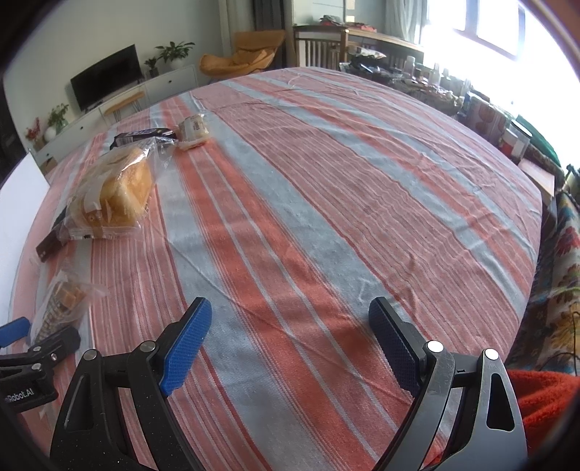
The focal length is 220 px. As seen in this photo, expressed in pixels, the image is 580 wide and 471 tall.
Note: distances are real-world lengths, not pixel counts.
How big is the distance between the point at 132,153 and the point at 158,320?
14.0 cm

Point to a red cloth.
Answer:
[544, 406]

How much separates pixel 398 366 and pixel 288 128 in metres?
0.258

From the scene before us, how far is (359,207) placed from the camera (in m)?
0.162

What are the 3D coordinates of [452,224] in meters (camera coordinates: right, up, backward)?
(0.138, 0.013, -0.149)

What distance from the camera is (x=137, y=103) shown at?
1.744m

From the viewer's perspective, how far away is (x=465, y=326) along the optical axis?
0.329ft

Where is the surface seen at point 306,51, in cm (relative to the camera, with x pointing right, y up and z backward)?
(19.8, 184.3, -160.3)

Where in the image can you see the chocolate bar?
(145, 136)

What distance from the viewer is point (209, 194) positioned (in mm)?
178

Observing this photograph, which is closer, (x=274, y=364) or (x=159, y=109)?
(x=274, y=364)

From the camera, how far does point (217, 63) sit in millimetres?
1476

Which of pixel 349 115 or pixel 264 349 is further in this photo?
pixel 349 115

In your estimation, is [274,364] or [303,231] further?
[303,231]

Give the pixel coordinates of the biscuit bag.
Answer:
(62,301)

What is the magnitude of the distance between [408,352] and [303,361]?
0.054m

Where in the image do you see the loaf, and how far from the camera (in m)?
(112,196), 0.130 m

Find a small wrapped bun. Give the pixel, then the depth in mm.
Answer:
(194, 130), 228 mm

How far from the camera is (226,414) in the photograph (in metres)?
0.083

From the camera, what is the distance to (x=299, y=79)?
420 millimetres

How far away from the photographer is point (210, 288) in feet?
0.416
